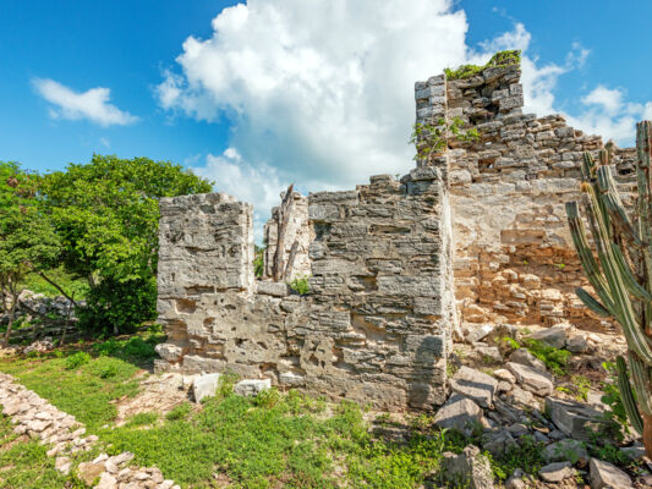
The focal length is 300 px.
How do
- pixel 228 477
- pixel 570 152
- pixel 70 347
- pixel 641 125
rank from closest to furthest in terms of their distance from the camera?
pixel 641 125 < pixel 228 477 < pixel 570 152 < pixel 70 347

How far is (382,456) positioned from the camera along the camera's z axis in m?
3.13

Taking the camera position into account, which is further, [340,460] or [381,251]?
[381,251]

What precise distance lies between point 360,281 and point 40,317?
13.1 metres

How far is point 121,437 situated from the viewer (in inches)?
140

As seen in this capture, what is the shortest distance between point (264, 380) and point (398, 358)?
1984mm

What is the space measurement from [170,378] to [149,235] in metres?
5.63

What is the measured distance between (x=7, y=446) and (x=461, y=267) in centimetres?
726

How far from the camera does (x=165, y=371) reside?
528 centimetres

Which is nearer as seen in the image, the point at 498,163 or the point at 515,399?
the point at 515,399

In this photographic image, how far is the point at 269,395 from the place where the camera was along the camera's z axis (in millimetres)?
4215

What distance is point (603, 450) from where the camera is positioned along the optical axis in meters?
2.72

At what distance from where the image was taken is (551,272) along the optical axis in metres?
5.74

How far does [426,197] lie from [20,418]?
617cm

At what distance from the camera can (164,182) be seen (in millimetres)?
14162

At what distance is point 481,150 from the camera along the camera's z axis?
6270 millimetres

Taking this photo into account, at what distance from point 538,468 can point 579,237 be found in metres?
2.13

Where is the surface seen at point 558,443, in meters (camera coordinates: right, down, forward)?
(2.27, 1.94, 2.91)

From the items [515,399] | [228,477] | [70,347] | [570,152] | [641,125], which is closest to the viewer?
[641,125]

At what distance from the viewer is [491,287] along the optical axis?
19.7 ft

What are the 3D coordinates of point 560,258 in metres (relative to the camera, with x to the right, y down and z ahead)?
(4.49, 0.27, 5.70)

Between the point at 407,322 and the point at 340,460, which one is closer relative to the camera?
the point at 340,460

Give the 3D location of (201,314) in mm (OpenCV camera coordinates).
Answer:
(-2059, 1164, 5052)
